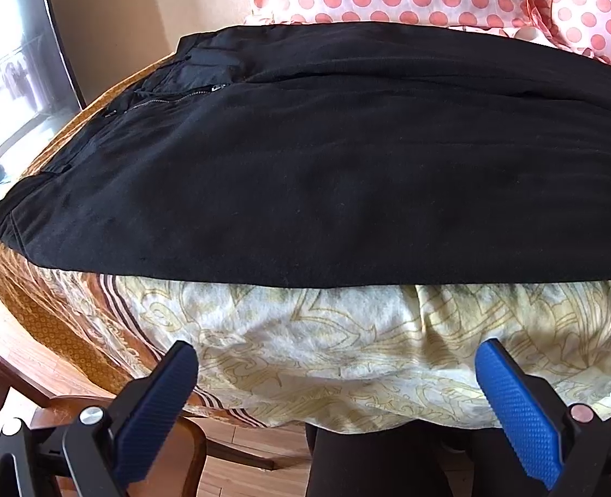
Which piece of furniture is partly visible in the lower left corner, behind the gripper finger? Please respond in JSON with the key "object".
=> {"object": "chair"}
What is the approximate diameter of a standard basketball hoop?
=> A standard basketball hoop is approximately 46 centimetres (18 inches) in diameter.
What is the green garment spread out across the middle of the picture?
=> The garment spread out there is black, not green, and it has a zipper.
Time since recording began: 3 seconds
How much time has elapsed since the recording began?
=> 3 seconds
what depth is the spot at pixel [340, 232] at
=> ~13.4 centimetres
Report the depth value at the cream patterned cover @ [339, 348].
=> ~13.3 centimetres
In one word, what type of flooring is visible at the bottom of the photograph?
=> Wood
